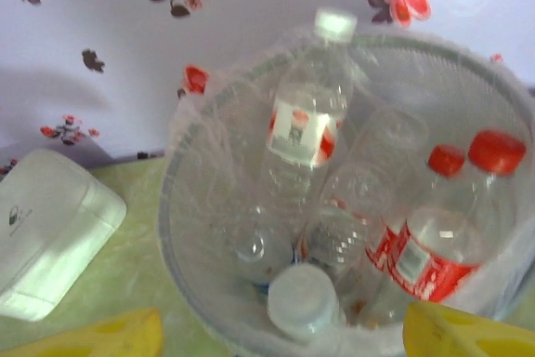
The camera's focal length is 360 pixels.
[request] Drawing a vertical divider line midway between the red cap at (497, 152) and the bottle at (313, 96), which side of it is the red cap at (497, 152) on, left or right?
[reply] right
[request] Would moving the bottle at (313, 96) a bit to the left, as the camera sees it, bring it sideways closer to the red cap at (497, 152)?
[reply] no
